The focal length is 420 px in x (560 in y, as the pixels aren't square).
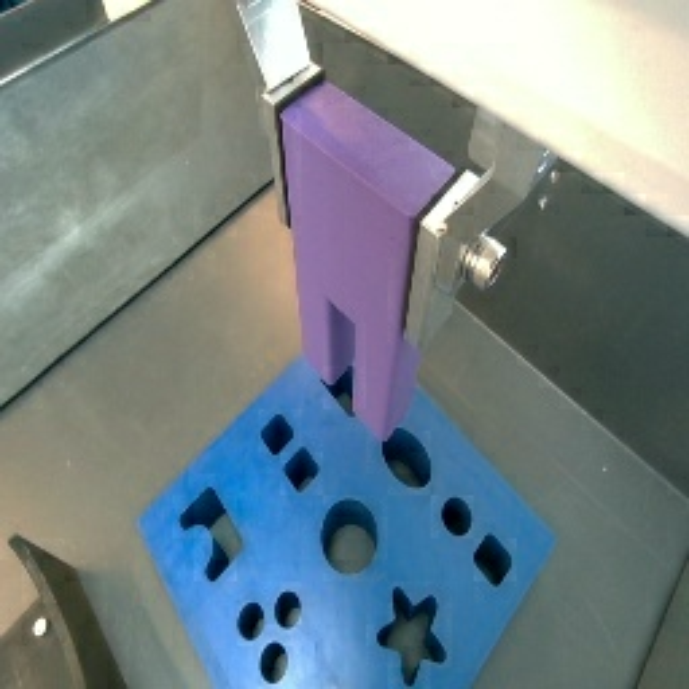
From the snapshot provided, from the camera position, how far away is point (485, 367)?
428 mm

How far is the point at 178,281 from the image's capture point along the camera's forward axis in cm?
49.8

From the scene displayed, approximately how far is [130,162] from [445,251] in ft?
1.592

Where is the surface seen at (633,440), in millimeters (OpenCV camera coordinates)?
(268, 65, 375)

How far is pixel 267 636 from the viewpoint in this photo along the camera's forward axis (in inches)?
11.21

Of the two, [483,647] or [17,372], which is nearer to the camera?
[483,647]

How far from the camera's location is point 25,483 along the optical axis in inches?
15.57

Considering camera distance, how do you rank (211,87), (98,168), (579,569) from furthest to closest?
(211,87) > (98,168) > (579,569)

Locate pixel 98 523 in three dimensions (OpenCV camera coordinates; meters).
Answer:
(-0.215, 0.121, 0.375)

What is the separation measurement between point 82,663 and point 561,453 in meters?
0.400

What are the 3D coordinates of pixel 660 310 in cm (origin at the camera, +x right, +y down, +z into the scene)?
(24.6, -1.9, 31.6)

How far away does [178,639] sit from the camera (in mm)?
331

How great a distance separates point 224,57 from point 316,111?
18.99 inches

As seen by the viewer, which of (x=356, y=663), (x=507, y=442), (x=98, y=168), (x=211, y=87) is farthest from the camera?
(x=211, y=87)

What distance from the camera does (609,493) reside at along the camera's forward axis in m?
0.365

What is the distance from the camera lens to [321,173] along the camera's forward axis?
127 millimetres

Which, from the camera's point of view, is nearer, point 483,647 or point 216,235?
point 483,647

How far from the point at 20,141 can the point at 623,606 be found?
25.31 inches

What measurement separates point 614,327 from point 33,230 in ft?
1.861

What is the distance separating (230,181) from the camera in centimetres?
54.2

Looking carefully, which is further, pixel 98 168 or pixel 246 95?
pixel 246 95

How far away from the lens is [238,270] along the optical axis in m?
0.501

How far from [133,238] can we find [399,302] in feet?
1.471
